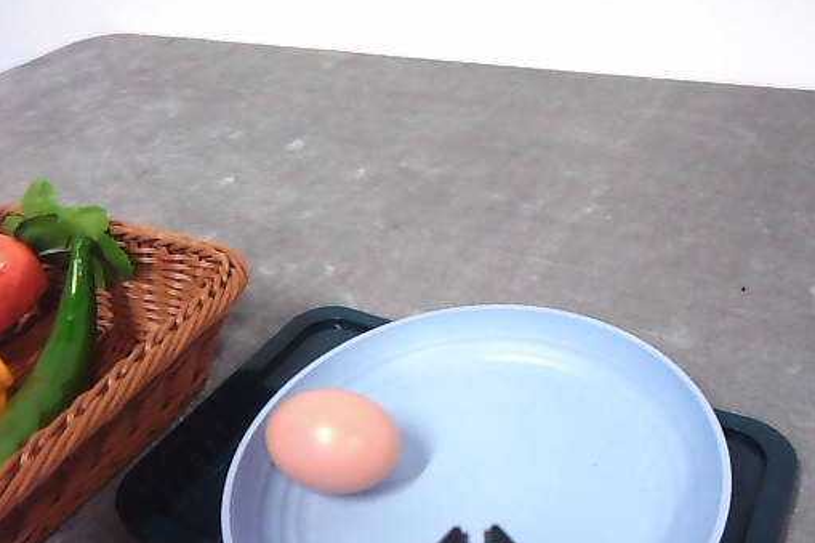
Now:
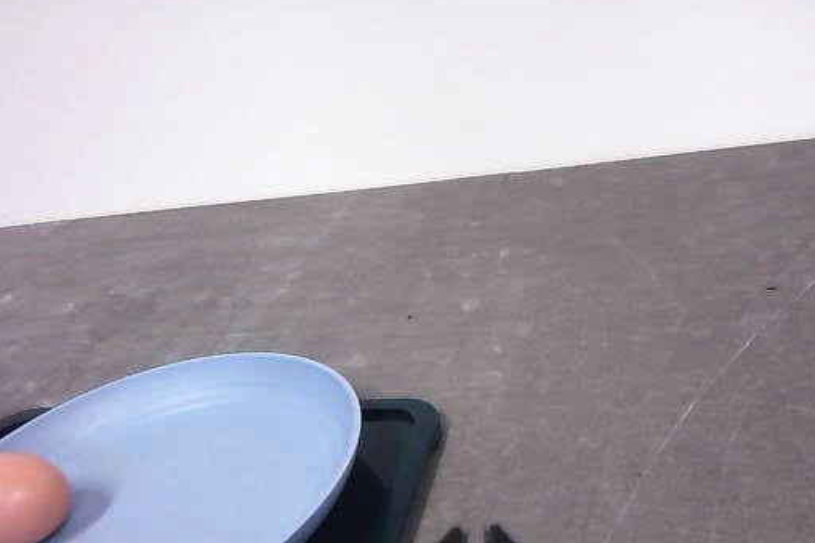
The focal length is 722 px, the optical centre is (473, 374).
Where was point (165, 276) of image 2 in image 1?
[457, 156]
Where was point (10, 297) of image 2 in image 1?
[300, 143]
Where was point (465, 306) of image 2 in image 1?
[814, 291]
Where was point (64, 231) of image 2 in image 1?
[347, 67]
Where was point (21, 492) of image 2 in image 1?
[357, 440]
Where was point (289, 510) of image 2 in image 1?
[623, 538]
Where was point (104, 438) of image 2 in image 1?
[418, 372]
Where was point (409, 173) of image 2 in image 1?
[740, 72]
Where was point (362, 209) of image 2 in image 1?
[678, 110]
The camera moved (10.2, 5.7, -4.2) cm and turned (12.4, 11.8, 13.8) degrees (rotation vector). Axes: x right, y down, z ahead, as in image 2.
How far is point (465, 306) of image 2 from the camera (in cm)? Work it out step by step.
In image 1: (814, 291)
Lens distortion: small
With the camera's turn undone = (814, 291) rotated by (-12.4, -11.8, -13.8) degrees = (636, 391)
Parallax in x = 636 - 465 = 171 px
Pixels from centre = 636 - 473 = 163 px
Depth = (focal length * move right - pixels from centre * move ahead) / parallax = (722 * 10.2 - 163 * (-4.2)) / 171 = (7364.4 - (-684.6)) / 171 = 8049 / 171 = 47.1 cm
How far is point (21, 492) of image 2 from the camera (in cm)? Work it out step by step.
In image 1: (357, 440)
Lens distortion: small
With the camera's turn undone = (357, 440) rotated by (-12.4, -11.8, -13.8) degrees = (229, 659)
Parallax in x = 229 - 21 = 208 px
Pixels from centre = 229 - 473 = -244 px
Depth = (focal length * move right - pixels from centre * move ahead) / parallax = (722 * 10.2 - (-244) * (-4.2)) / 208 = (7364.4 - 1024.8) / 208 = 6339.6 / 208 = 30.5 cm
